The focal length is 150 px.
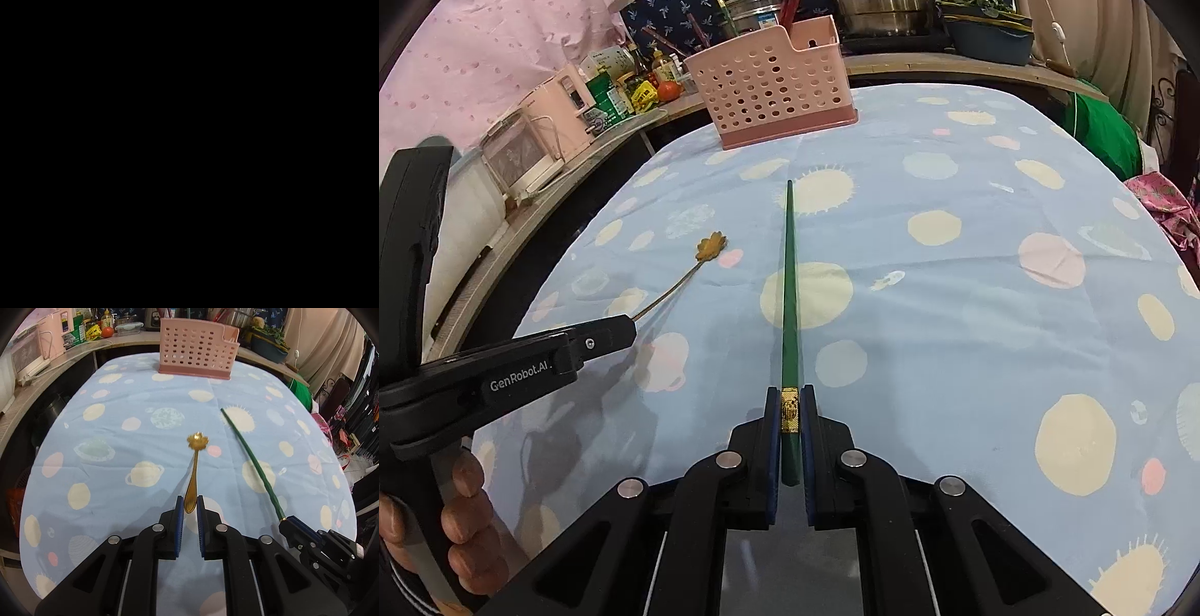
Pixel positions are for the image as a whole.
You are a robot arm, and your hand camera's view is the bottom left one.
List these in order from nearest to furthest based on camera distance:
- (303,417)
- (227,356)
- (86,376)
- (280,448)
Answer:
1. (280,448)
2. (227,356)
3. (303,417)
4. (86,376)

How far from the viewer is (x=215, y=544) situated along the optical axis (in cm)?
7.1

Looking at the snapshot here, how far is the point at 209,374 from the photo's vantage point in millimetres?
313

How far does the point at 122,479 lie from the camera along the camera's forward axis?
15.4 centimetres

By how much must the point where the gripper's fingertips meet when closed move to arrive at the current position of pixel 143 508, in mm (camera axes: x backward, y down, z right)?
(-10, 14, -48)

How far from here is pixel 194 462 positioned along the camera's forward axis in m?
0.179

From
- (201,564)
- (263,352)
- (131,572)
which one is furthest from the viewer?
(263,352)

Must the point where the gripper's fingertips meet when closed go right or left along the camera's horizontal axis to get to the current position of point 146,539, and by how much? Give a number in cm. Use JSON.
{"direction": "left", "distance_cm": 2.3}

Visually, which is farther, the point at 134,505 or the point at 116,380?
the point at 116,380

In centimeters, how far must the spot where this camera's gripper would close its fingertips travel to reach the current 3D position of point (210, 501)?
3.5

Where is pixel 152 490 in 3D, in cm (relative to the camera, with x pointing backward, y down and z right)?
(-15.3, 3.1, -4.1)

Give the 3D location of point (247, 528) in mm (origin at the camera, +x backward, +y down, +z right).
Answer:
(-141, 74, 64)

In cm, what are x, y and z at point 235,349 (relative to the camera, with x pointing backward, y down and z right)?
(-25.5, -26.2, 10.6)

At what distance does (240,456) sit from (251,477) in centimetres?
3.2

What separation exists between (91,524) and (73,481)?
0.063 m

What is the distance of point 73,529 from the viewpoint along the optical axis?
0.365 ft

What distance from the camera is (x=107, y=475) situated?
154mm

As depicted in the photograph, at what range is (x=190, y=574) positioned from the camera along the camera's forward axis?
0.362 feet

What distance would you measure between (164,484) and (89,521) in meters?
0.099

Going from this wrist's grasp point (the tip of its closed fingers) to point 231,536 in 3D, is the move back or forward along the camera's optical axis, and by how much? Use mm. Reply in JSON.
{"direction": "back", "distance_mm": 60}

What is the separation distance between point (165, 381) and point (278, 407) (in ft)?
0.890

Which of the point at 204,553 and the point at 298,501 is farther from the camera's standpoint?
the point at 298,501

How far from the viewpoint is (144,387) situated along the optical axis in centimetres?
25.9

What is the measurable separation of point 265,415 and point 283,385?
0.341m

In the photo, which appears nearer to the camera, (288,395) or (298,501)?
(298,501)

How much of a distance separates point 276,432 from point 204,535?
0.238m

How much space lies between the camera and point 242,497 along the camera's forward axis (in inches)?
6.32
